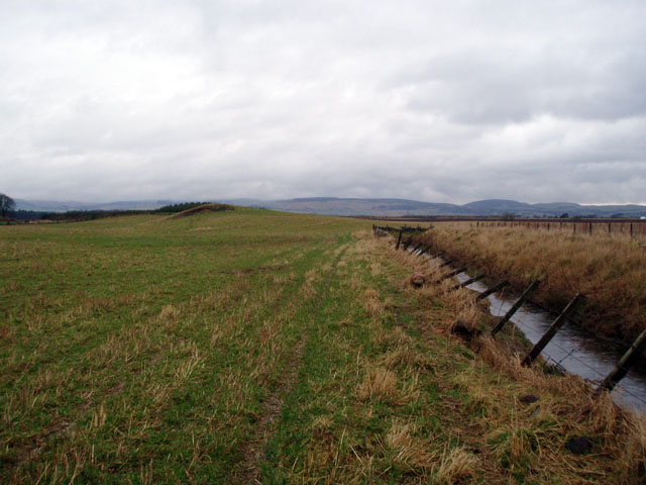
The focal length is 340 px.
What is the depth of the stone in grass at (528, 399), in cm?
584.8
